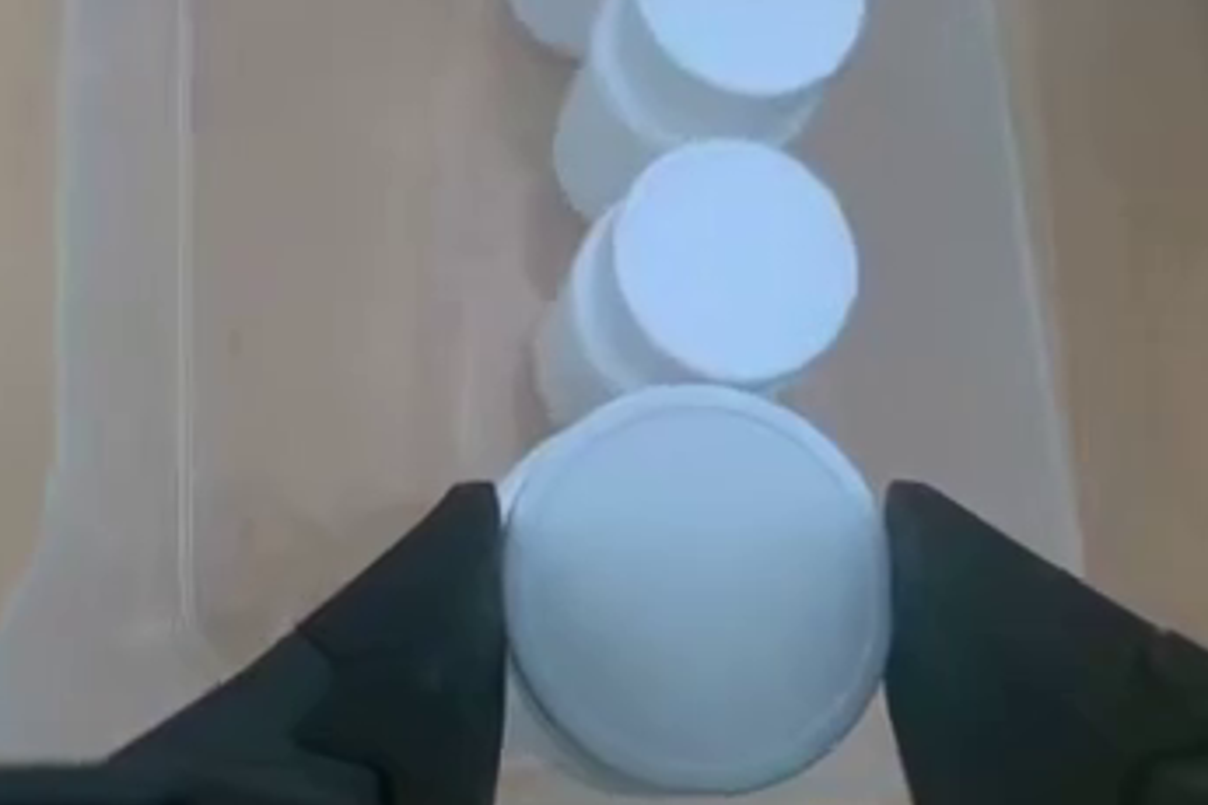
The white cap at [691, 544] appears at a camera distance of 9.1cm.
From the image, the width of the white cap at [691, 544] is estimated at 3.1cm.
